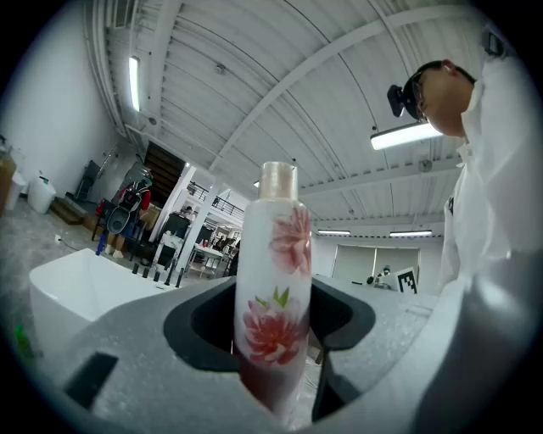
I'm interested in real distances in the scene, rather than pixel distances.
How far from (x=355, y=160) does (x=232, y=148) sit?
2.350m

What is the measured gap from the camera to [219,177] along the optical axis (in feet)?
11.238

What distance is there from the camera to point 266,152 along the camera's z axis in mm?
2292

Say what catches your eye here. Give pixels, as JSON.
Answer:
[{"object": "bottle", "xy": [274, 272]}]

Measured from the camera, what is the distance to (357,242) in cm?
485.1

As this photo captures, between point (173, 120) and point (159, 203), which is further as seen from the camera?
point (159, 203)

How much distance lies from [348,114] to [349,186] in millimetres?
1289

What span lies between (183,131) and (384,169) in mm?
4039

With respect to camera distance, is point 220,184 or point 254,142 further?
point 220,184

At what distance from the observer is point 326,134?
1.577 meters

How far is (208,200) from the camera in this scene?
3.223 metres

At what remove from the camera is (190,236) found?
9.324ft

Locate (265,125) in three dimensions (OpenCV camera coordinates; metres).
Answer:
(-0.112, -1.386, 1.752)

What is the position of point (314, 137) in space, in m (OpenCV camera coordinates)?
(0.627, -1.145, 1.699)

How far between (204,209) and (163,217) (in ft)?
3.750

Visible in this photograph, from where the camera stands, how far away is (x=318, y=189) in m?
2.661

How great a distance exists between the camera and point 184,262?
268.0 cm

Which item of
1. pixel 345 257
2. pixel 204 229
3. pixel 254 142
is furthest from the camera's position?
pixel 345 257
